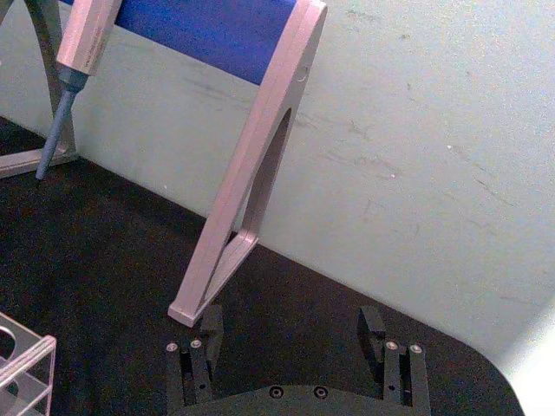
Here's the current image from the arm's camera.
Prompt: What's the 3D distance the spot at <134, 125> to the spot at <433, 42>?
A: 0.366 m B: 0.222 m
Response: A

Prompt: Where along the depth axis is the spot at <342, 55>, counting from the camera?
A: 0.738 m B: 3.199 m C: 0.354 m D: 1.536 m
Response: C

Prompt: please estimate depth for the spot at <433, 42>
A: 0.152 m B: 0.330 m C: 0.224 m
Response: B

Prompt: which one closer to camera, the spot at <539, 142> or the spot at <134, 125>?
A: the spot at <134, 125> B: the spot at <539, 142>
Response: B

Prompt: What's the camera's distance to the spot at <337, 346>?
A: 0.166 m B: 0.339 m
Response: B

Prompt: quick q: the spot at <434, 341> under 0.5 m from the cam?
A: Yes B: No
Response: A

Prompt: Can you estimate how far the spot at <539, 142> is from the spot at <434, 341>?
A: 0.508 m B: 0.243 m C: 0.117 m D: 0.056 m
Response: B

